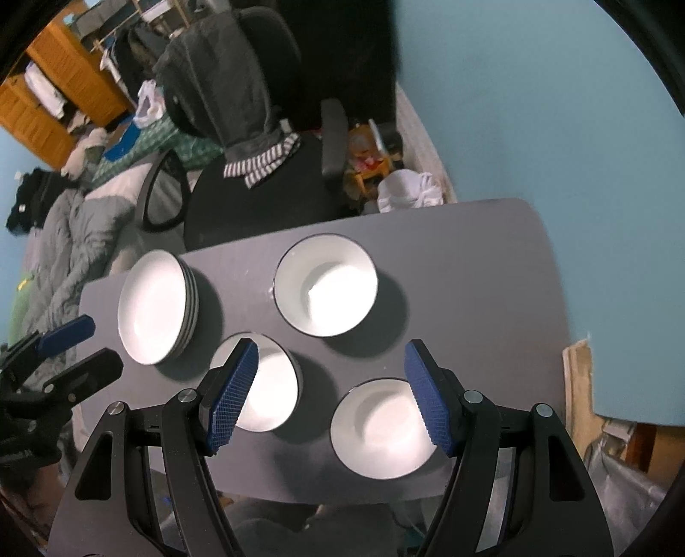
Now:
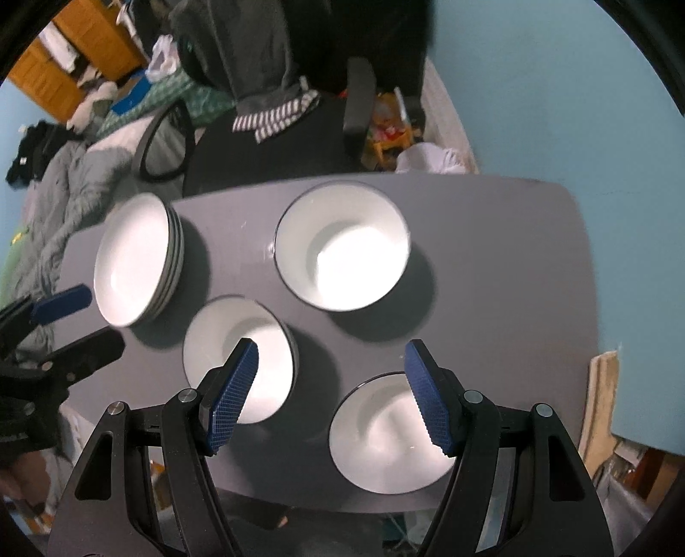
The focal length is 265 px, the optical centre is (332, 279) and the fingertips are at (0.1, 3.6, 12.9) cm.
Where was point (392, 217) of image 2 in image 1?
[364, 258]
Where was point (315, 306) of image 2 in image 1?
[311, 334]
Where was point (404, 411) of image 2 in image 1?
[394, 411]
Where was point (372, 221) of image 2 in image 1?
[350, 261]
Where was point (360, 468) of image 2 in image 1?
[361, 460]
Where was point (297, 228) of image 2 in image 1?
[291, 272]
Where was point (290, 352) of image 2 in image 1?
[294, 373]
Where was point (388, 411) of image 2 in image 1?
[380, 412]
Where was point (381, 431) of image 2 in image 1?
[375, 429]
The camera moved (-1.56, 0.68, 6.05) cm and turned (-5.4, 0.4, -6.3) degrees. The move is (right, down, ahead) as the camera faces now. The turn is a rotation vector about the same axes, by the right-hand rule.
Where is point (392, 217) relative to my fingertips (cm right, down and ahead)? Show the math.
In image 1: (364, 258)
Lens distortion: too large to triangulate
Estimated depth ≈ 20.9 cm
Right of the camera ≈ 4.9 cm
Down from the camera ≈ -5.1 cm
Offset = (right, down, depth) − fingertips = (4.9, -5.1, 20.9) − (0.1, 3.6, 12.9) = (4.8, -8.7, 8.0) cm
Would closing now pinch that exact spot? no
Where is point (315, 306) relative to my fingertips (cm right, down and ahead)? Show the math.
In image 1: (311, 334)
Lens distortion: too large to triangulate
Estimated depth ≈ 20.0 cm
Right of the camera = (x − centre x) × depth ÷ focal length = (315 − 332) × 20.0 ÷ 265 = -1.3 cm
Down from the camera = (y − centre y) × depth ÷ focal length = (306 − 279) × 20.0 ÷ 265 = 2.0 cm
Offset = (right, down, depth) − fingertips = (-1.3, 2.0, 20.0) − (0.1, 3.6, 12.9) = (-1.4, -1.6, 7.1) cm
Would closing now pinch that exact spot? no
